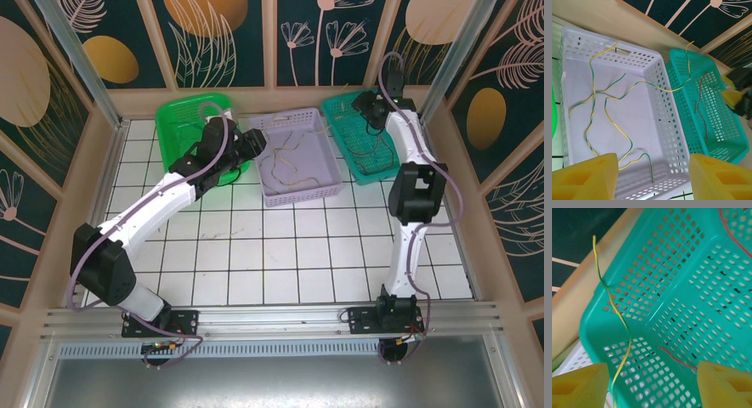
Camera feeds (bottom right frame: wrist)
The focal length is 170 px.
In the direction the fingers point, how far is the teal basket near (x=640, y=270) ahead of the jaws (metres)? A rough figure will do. That'd be 0.15 metres.
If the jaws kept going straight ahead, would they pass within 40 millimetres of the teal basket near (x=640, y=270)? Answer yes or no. yes
